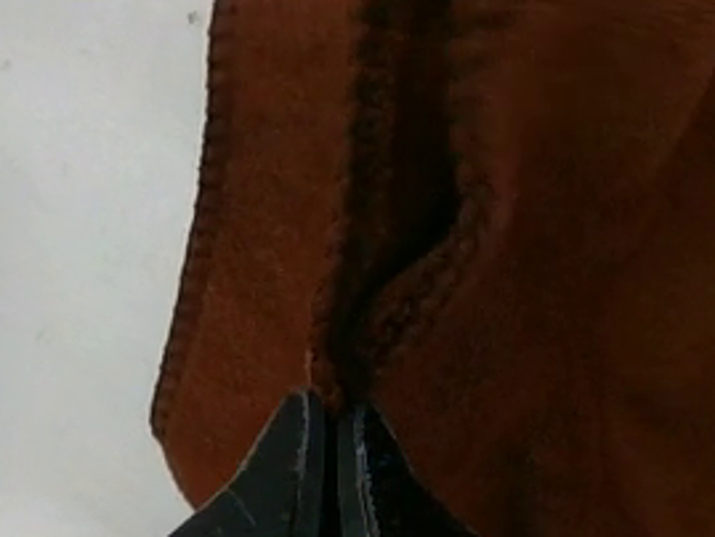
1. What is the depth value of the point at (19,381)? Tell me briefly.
About 26.6 centimetres.
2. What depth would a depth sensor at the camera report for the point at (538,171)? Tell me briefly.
Approximately 15.2 centimetres.
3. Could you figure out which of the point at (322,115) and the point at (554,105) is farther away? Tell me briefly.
It would be the point at (322,115).
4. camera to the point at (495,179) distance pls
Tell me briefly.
The point at (495,179) sits about 14.7 centimetres away.
